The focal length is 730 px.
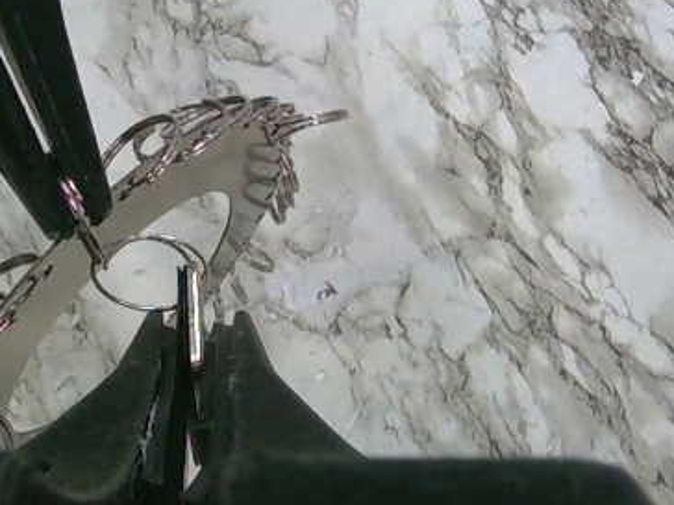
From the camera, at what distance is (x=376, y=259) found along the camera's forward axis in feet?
1.096

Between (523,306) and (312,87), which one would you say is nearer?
(523,306)

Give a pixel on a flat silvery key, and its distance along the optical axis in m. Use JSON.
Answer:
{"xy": [191, 298], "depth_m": 0.128}

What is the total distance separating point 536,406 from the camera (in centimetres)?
32.1

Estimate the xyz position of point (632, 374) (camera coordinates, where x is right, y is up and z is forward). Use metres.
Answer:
(0.126, -0.052, 0.331)

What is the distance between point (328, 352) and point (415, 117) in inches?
4.91

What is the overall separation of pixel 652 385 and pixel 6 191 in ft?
0.986

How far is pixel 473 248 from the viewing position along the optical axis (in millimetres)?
342

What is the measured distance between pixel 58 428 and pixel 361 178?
0.273 metres

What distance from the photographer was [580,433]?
1.049ft

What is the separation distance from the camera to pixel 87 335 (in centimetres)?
30.6

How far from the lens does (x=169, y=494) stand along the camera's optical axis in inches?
3.70

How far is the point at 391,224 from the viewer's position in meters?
0.341

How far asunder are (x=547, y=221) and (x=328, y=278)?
10.6 centimetres

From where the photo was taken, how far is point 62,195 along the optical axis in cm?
12.0

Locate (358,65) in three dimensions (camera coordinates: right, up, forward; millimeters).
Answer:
(10, 94, 367)

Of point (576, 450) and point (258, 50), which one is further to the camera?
point (258, 50)
